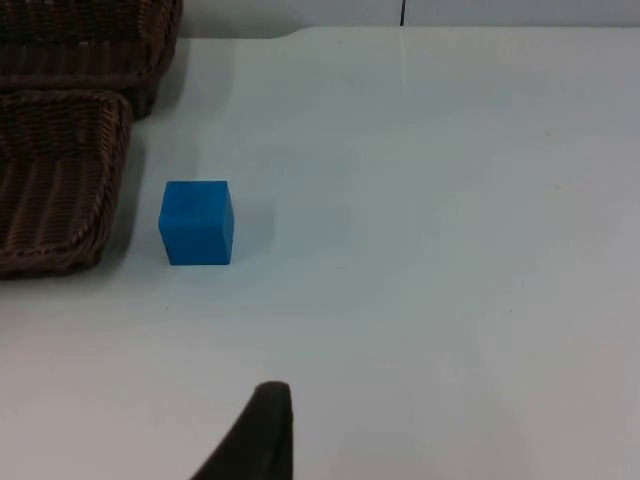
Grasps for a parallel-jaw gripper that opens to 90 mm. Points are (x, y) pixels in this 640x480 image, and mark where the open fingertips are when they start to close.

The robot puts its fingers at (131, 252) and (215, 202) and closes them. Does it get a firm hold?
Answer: No

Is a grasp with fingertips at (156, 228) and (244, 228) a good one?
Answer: Yes

